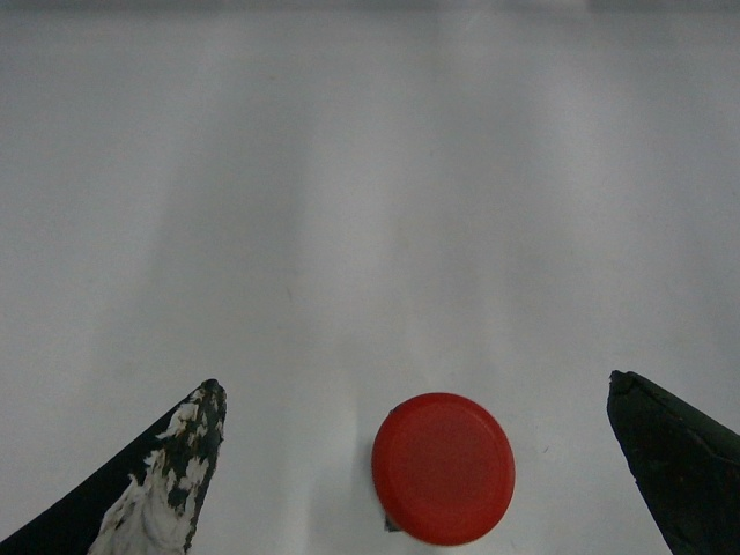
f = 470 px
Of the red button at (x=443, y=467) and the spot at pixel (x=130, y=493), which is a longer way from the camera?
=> The red button at (x=443, y=467).
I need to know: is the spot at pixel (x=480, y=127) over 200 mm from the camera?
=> Yes.
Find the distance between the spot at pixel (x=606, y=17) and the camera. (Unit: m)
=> Approx. 0.341 m.
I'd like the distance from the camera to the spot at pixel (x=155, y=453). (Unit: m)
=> Approx. 0.074 m.
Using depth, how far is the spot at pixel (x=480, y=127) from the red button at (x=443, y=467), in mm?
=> Approx. 222 mm.
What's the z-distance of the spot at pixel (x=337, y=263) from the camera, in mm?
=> Approx. 240 mm.
